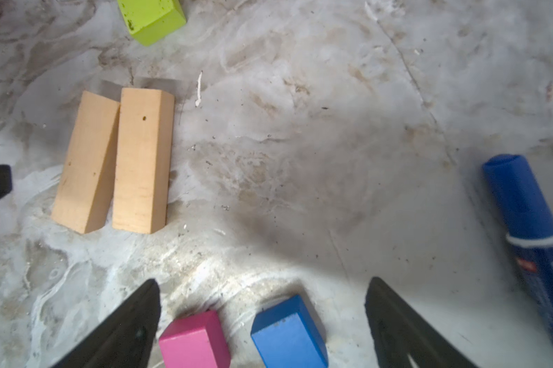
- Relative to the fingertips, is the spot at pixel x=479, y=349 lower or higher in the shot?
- lower
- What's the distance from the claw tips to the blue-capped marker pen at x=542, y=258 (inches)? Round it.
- approx. 5 in
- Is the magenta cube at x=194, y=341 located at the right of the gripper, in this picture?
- no
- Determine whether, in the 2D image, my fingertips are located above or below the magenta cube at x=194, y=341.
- above
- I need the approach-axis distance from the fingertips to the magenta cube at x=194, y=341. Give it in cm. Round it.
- approx. 1 cm
